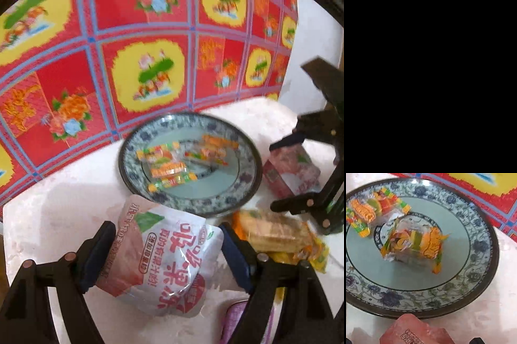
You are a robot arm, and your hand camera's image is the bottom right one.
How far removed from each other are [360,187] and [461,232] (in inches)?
5.09

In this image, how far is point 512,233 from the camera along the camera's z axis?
215 millimetres

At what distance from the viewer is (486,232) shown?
0.176 metres

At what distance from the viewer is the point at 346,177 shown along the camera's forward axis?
228 millimetres

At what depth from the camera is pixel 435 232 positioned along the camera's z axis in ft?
0.481

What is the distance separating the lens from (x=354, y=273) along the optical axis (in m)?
0.132

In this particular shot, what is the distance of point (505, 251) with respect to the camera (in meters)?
0.184

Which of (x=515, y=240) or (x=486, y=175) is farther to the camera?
(x=515, y=240)

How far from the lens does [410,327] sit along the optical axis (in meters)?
0.086

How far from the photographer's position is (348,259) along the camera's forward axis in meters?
0.139

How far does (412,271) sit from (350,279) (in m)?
0.053

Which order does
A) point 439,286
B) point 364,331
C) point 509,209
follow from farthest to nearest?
point 509,209 > point 439,286 > point 364,331

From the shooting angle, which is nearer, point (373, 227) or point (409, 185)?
point (373, 227)

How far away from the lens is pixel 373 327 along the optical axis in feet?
0.385

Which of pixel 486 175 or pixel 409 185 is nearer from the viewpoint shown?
pixel 486 175

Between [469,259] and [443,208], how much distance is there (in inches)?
2.99

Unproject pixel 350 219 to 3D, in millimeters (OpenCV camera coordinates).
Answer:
(-76, -41, 149)

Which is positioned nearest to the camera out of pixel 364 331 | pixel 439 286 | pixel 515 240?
pixel 364 331

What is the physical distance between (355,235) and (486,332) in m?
0.152

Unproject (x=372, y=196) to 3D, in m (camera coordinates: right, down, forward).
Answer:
(-0.059, -0.068, 0.164)

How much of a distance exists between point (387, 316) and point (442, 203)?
0.149m

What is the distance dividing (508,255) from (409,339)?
151 millimetres

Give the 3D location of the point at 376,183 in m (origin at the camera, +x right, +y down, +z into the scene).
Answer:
(-0.065, -0.098, 0.191)
